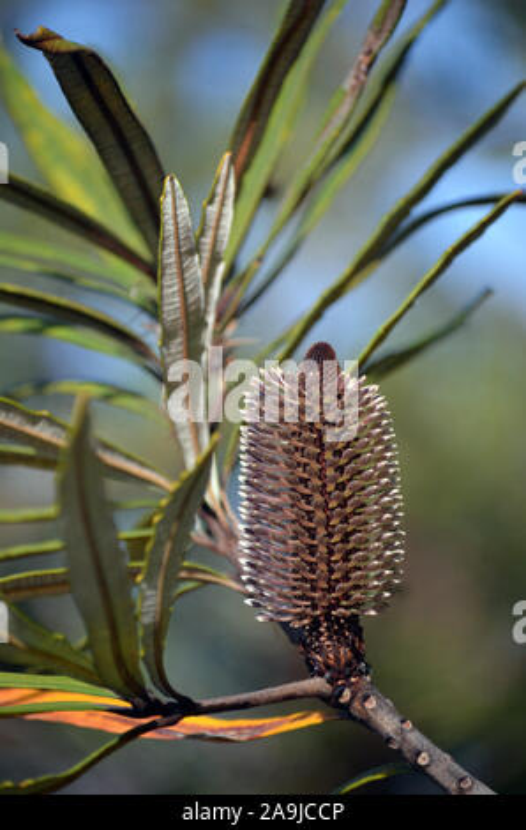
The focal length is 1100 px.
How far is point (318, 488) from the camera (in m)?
0.48
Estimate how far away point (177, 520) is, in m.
0.40
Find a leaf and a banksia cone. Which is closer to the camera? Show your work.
Leaf: at (97, 565), depth ≈ 37.3 cm
Banksia cone: at (318, 509), depth ≈ 48.4 cm
Depths: 37.3 < 48.4
Answer: leaf
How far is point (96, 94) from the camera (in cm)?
48.6
